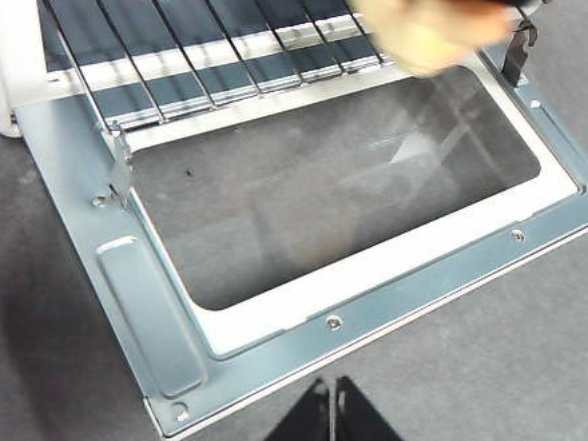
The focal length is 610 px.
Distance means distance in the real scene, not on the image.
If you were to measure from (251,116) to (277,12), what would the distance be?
85mm

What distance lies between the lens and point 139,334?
0.799 feet

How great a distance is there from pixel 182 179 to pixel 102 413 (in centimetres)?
12.9

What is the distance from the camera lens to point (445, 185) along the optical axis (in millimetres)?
382

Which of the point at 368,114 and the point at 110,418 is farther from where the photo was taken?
the point at 368,114

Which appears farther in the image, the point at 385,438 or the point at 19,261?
the point at 19,261

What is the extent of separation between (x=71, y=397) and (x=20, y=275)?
0.205ft

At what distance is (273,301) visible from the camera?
26.8 centimetres

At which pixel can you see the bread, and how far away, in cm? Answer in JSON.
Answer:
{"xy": [430, 22], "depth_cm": 24.3}

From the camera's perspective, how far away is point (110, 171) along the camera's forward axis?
10.94 inches

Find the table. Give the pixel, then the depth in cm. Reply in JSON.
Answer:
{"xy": [3, 372], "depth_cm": 26.5}

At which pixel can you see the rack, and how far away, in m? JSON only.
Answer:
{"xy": [175, 8], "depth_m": 0.360}

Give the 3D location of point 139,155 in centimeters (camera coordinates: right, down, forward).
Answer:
(-8.3, -3.5, 33.8)

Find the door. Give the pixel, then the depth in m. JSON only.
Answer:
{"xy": [338, 317], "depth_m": 0.269}

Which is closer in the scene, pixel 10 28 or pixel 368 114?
pixel 10 28

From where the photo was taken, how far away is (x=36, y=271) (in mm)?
291

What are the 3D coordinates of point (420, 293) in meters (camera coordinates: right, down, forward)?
(0.060, 0.035, 0.285)

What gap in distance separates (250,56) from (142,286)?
0.482 ft

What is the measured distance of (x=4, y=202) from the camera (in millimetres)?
304

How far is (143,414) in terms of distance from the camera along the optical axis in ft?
0.884

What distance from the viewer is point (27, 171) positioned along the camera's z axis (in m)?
0.315
